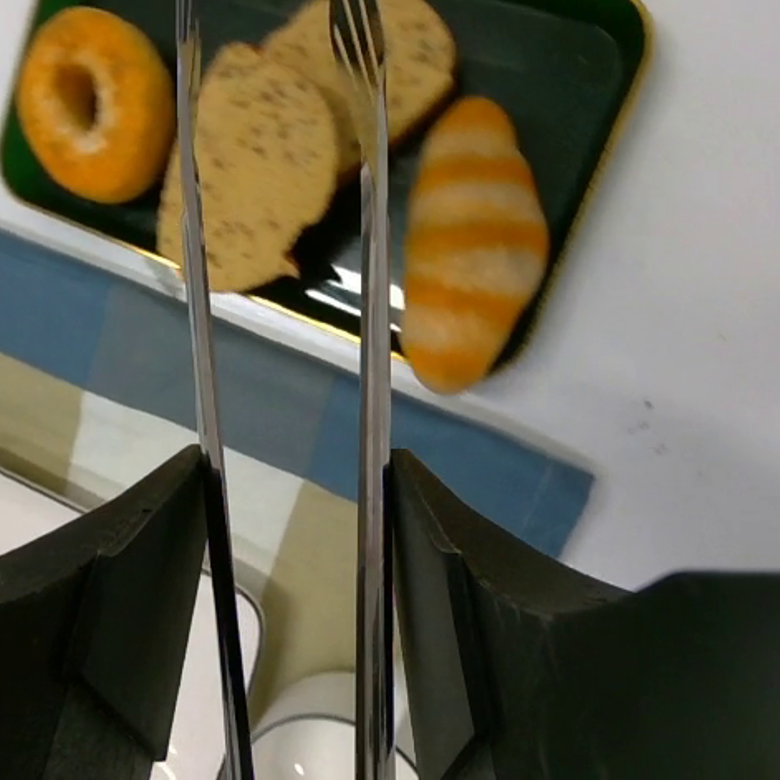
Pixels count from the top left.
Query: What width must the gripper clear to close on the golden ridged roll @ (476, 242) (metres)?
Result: The golden ridged roll @ (476, 242) is approximately 0.060 m in width.
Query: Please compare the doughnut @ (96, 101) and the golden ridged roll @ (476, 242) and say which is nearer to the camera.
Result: In the depth comparison of the doughnut @ (96, 101) and the golden ridged roll @ (476, 242), the closer one is the golden ridged roll.
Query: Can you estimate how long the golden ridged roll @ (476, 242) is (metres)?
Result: The true length of the golden ridged roll @ (476, 242), not its pixel size, is 0.126 m.
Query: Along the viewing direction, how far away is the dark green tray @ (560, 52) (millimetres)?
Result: The dark green tray @ (560, 52) lies at roughly 294 mm from the camera.
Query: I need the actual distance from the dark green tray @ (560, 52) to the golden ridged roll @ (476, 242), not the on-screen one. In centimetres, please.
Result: Measured in 3D, the distance from the dark green tray @ (560, 52) to the golden ridged roll @ (476, 242) is 10.5 cm.
